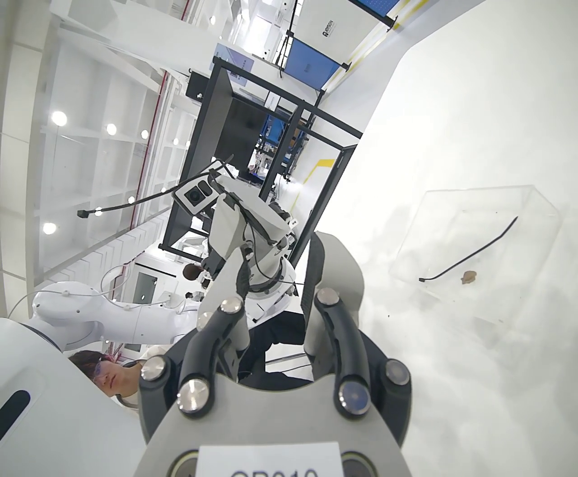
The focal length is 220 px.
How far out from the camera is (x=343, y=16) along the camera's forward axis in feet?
7.007

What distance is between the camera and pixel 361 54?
252.2 centimetres

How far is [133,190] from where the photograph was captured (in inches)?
149.41

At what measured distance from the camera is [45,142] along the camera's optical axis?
220.4 cm

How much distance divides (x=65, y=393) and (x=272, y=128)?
2.548m

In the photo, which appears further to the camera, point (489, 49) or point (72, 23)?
point (72, 23)

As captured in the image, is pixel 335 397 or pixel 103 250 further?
pixel 103 250

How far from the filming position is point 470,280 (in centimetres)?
18.3

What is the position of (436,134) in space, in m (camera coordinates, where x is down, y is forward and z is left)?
(-0.128, 0.287, -0.213)

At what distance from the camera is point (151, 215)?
4241 mm

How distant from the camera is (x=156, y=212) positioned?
435.6cm

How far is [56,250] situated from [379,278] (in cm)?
395.6

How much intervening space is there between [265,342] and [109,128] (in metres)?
3.628

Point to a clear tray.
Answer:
(533, 212)

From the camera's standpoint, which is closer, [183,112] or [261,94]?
[261,94]

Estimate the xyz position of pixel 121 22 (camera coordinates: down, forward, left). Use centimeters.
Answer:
(-211.0, 203.9, 164.2)

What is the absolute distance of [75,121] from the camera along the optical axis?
2485 millimetres

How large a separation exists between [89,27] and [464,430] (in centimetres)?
357.4

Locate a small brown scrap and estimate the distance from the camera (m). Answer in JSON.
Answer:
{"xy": [467, 277], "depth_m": 0.187}
